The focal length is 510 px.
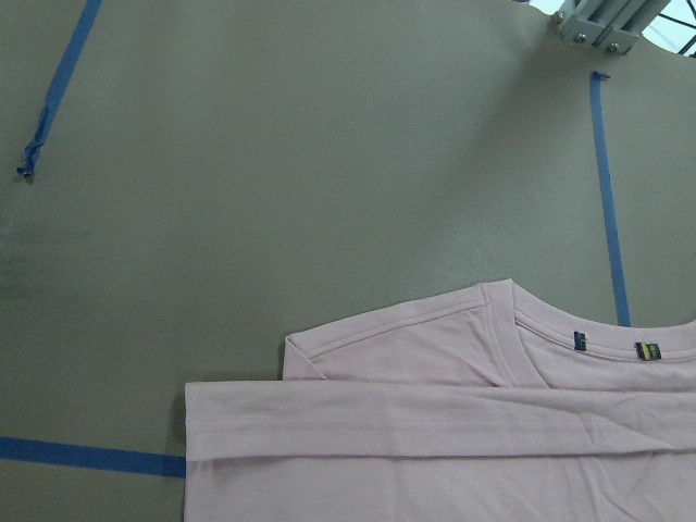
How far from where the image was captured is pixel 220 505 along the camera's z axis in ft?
0.841

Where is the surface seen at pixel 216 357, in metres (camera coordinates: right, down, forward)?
(-0.074, 0.052, 0.285)

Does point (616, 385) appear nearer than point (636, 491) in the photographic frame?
No

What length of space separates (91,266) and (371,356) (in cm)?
16.9

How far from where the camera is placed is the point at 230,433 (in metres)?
0.268

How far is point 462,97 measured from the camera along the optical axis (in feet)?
1.303

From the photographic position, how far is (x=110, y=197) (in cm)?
30.6

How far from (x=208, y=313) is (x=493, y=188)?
0.718ft

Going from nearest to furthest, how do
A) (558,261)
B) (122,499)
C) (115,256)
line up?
(122,499), (115,256), (558,261)

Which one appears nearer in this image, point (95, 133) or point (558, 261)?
point (95, 133)

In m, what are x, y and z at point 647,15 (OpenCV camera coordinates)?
(0.247, -0.205, 0.415)

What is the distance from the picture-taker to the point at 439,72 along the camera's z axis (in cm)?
40.2

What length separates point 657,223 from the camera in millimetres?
391

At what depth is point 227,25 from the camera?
37.5 centimetres

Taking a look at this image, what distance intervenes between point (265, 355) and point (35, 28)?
272 mm

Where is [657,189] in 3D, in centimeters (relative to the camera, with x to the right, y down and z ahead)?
(24.8, -6.0, 40.5)

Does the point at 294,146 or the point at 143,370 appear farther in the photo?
the point at 294,146

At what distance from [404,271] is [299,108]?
139 mm

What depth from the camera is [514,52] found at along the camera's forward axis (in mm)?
429

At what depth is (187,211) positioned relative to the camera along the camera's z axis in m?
0.314

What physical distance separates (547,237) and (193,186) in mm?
247

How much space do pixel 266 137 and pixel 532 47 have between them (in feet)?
0.831

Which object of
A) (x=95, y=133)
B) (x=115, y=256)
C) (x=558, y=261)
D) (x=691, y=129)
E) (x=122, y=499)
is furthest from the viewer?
(x=691, y=129)
